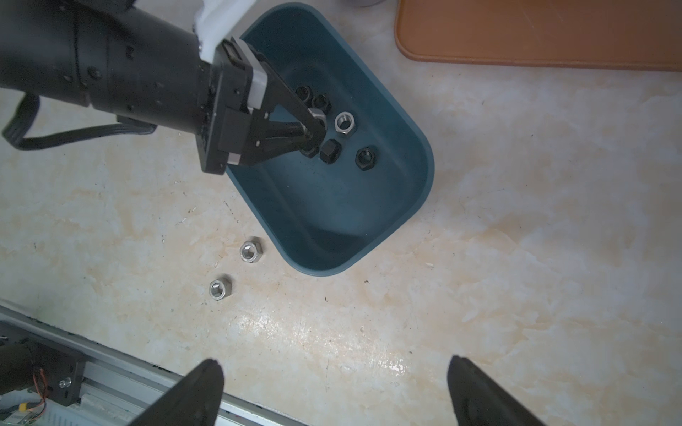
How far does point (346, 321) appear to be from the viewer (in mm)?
275

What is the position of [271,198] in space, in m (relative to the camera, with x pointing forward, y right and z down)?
(0.284, -0.077, -0.032)

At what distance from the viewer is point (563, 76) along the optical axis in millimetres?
239

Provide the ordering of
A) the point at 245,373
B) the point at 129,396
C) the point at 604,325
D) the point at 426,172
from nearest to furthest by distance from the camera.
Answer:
the point at 426,172
the point at 604,325
the point at 245,373
the point at 129,396

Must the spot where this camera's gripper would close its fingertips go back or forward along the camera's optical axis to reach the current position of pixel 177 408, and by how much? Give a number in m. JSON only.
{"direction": "back", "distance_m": 0.028}

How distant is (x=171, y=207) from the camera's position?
1.099 feet

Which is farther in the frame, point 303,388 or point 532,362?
point 303,388

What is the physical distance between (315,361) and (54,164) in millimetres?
506

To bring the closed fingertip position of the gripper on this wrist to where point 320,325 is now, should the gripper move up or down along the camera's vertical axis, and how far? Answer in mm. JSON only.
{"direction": "down", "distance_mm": 58}

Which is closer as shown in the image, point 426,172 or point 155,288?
point 426,172

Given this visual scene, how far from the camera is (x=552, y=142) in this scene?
23.8 cm

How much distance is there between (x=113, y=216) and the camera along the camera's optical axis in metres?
0.356

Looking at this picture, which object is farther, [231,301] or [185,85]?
[231,301]

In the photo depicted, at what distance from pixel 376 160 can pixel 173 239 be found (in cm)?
29.2

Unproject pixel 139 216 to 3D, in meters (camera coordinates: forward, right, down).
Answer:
(0.346, -0.285, -0.015)

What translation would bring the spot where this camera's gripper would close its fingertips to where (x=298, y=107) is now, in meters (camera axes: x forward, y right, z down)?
(0.081, -0.028, -0.133)

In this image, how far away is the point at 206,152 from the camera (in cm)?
14.9

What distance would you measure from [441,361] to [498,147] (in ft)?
0.714

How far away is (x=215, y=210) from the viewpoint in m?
0.319

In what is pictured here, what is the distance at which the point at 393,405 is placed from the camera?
26.1cm

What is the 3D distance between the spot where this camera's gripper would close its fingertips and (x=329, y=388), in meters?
0.220

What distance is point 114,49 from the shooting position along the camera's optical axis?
0.117 metres

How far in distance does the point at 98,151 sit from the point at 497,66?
55.1 centimetres

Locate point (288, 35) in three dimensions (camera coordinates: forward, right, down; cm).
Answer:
(25.8, -5.2, -19.3)

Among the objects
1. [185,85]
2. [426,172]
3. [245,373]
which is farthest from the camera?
[245,373]

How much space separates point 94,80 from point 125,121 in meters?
0.030

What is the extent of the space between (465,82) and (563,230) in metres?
0.172
